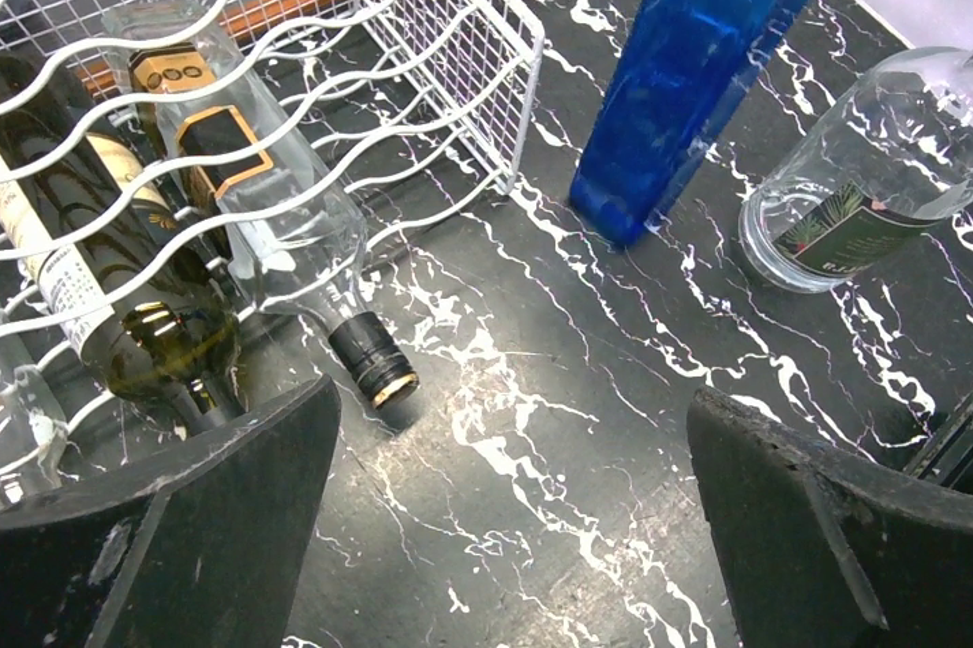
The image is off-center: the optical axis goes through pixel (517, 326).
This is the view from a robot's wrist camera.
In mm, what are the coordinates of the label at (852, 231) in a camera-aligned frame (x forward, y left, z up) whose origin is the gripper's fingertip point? (196, -200, 74)
